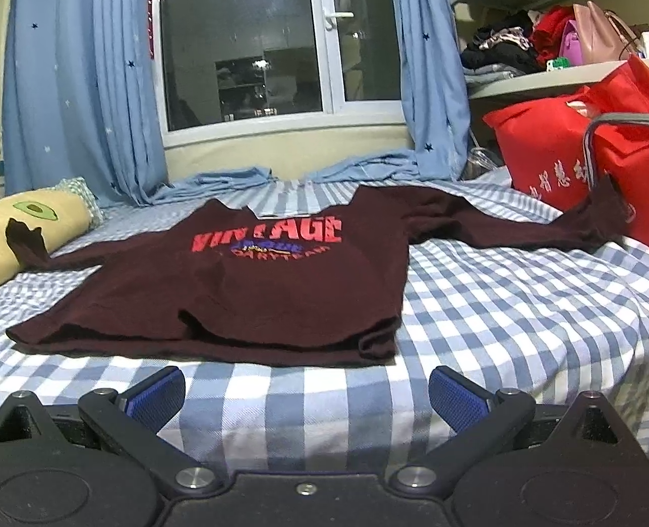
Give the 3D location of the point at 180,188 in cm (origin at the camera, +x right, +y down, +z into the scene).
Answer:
(-61.2, -32.7, 151.8)

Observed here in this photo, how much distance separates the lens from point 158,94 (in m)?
1.59

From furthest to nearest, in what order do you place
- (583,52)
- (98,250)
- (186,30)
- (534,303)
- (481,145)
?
(186,30), (481,145), (583,52), (98,250), (534,303)

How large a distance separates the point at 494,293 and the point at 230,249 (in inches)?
16.26

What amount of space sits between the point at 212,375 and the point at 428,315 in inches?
8.47

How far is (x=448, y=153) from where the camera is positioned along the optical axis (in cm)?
138.1

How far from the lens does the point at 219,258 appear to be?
536 millimetres

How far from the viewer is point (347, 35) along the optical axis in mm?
1603

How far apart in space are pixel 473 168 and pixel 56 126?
1895mm

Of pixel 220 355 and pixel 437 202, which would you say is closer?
pixel 220 355

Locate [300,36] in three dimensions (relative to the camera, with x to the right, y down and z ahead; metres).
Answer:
(-0.107, -1.123, 1.619)

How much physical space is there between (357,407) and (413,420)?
4.4cm

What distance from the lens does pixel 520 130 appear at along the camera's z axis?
73.2cm

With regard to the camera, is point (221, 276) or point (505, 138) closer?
point (221, 276)

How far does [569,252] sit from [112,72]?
5.607 ft

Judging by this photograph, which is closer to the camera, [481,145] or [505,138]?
[505,138]

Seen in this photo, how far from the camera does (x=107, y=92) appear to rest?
4.318 feet

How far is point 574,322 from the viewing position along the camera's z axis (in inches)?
12.48

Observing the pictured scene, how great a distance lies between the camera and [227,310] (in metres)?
0.38

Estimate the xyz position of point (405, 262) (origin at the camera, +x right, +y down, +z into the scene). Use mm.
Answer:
(104, -1, 481)

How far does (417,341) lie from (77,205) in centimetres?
113.2

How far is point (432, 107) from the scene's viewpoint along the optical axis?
1.40 meters

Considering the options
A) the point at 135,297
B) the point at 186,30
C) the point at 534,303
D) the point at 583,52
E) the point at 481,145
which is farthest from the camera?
the point at 186,30
